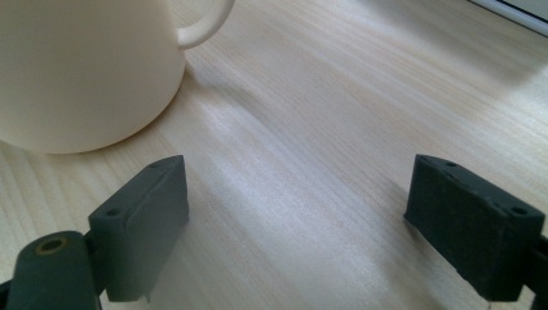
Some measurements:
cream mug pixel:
x=83, y=71
